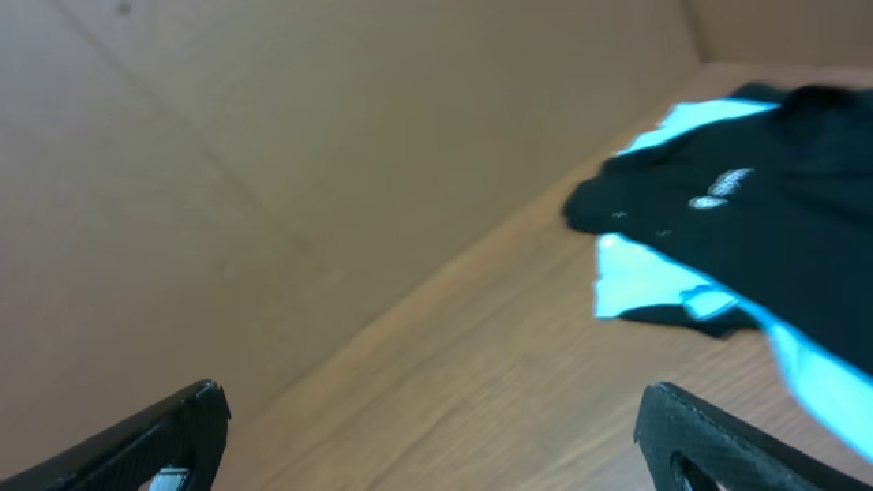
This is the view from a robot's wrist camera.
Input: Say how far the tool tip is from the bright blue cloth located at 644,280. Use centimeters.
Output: 40.9cm
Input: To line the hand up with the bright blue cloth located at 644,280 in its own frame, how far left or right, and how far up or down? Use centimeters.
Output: right: 21.1cm / down: 14.7cm
